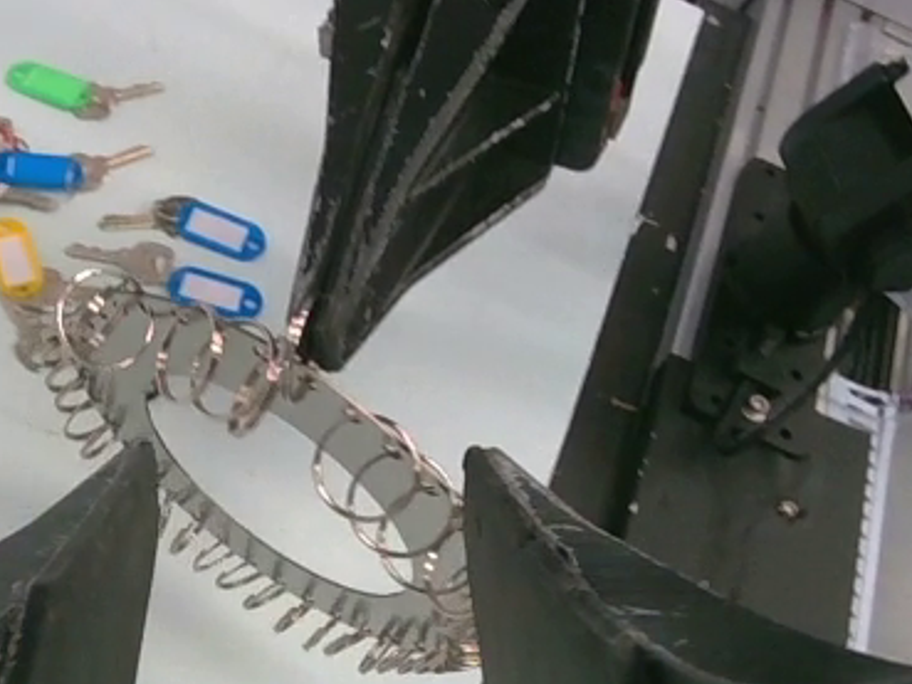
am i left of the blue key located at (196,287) no
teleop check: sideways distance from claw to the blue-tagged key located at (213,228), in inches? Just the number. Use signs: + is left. +2.0
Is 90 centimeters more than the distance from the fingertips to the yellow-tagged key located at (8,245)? yes
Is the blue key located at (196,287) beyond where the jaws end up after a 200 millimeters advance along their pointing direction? yes
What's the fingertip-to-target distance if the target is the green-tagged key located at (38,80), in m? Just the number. 0.441
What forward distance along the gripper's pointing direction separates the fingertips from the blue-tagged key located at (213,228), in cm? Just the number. 28.9
